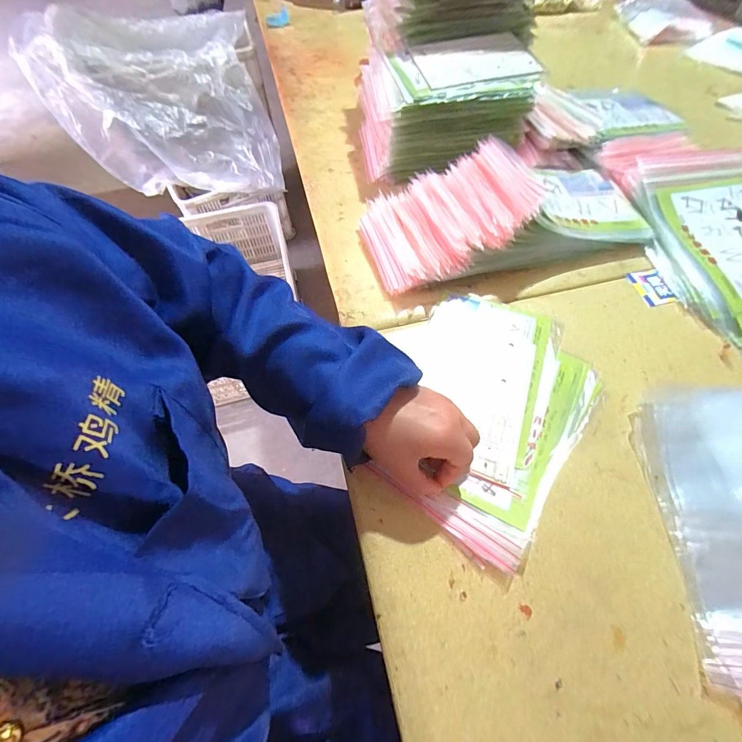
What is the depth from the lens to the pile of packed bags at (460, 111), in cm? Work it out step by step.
Opposite edges: (360, 101), (534, 101)
Actual span across the view ≈ 29.6 cm
Span in the image = 534 - 360 = 174 px
Focal length ≈ 360 px
Distance = focal length × actual span / span in the image = 360 × 29.6 / 174 = 61.2 cm
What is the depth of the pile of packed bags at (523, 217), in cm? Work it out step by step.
Opposite edges: (362, 242), (619, 187)
Actual span across the view ≈ 37.3 cm
Span in the image = √((619 - 362)² + (242 - 187)²) = 263 px
Distance = focal length × actual span / span in the image = 360 × 37.3 / 263 = 51.1 cm
